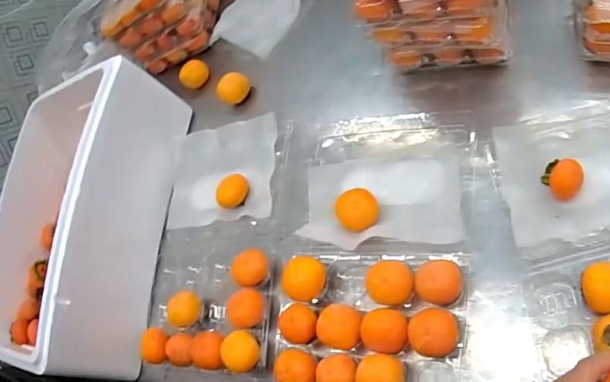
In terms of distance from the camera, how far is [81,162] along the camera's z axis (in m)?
0.631

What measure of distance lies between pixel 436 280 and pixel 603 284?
0.575 feet

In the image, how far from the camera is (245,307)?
586 millimetres

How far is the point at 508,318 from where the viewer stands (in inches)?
17.99

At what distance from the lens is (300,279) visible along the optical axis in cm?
54.4

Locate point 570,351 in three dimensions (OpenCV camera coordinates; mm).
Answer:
(268, 155, 410)

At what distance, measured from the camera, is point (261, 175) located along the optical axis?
0.676 meters

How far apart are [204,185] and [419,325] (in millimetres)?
418

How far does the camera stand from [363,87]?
2.210 ft

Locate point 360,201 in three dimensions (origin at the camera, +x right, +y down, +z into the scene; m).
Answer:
(0.063, 0.013, 0.545)

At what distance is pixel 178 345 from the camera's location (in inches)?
23.77

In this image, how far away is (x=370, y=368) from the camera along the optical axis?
458mm

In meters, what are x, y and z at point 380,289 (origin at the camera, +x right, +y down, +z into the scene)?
(0.080, 0.104, 0.491)

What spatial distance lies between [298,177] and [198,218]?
17.6 cm

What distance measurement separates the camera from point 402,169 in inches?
22.70
